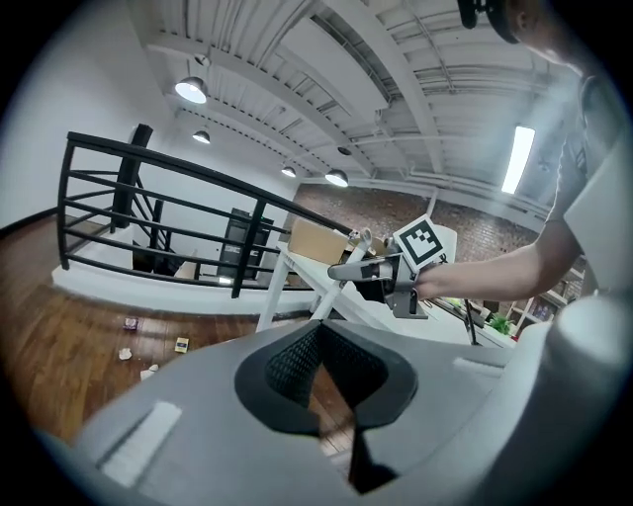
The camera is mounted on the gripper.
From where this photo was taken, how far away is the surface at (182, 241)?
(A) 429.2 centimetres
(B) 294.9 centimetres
A

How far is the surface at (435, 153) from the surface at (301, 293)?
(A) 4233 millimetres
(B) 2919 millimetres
B

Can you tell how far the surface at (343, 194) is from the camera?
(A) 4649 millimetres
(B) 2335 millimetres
A

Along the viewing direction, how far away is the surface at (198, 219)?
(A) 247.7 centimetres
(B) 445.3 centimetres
B

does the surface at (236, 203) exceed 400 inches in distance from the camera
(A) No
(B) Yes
A

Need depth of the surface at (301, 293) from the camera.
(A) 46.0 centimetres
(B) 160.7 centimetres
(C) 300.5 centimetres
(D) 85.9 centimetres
B

